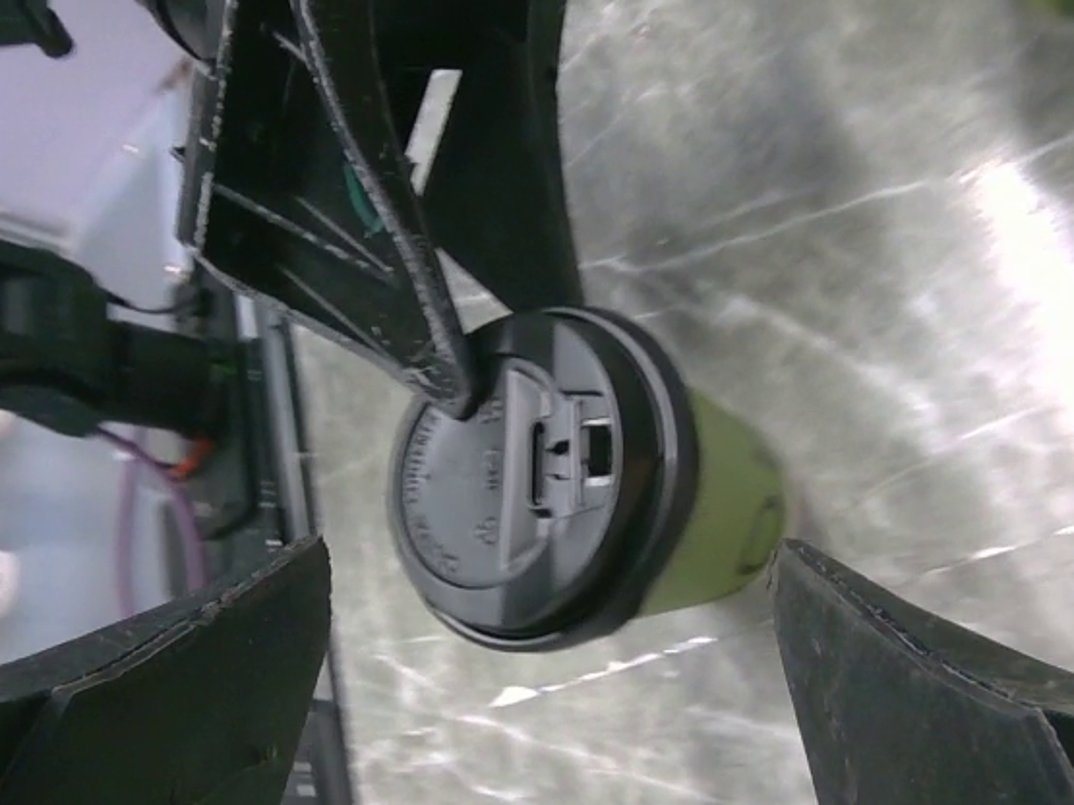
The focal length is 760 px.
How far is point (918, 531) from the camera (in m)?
0.239
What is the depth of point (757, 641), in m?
0.266
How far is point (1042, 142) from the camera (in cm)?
23.2
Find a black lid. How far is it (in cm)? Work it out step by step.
Location: (540, 511)
Opposite edges: (542, 312), (542, 649)
Span in pixels = 649 - 312 = 337 px
Actual span ≈ 7.9 cm
Depth = focal length · actual span / span in pixels = 760 · 7.9 / 337 = 17.8 cm
